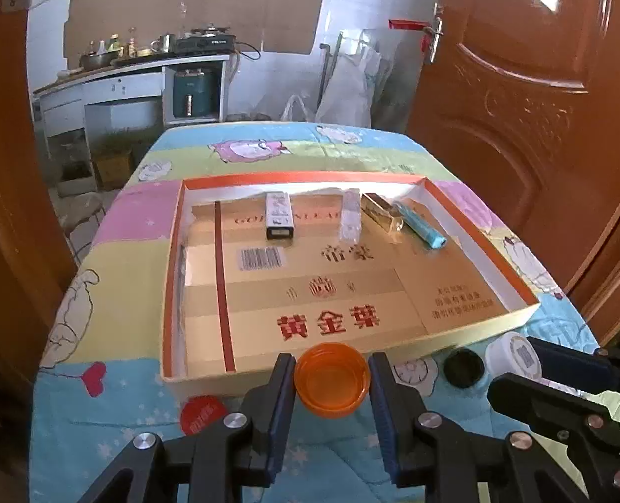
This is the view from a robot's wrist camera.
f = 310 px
Calculate the distance from the black-and-white box at pixel x=280, y=214 to the orange cap at pixel x=332, y=386. Measure in mm. Leave out the unit.
Answer: 205
For the log: distance between the shallow cardboard tray at pixel x=173, y=284 and the blue lighter at pixel x=424, y=230? Measure in mm. Leave out the unit.
Answer: 245
Measured from the camera, is the black cap at pixel x=464, y=368 farther than the black-and-white box at pixel x=280, y=214?
Answer: Nope
From the camera's point of view, which is nearer: the gold box at pixel x=382, y=214 or the table at pixel x=88, y=314?
Answer: table
The shallow cardboard tray at pixel x=173, y=284 or the blue lighter at pixel x=424, y=230: which one is nearer the camera?
Answer: shallow cardboard tray
Which is nearer in depth, pixel x=189, y=79 or pixel x=194, y=403?
Answer: pixel x=194, y=403
camera to the red cap at pixel x=203, y=415 longer than camera to the orange cap at pixel x=332, y=386?
Answer: Yep
Which lies at a shorter distance from the camera: pixel x=441, y=107 or pixel x=541, y=386?
Answer: pixel x=541, y=386
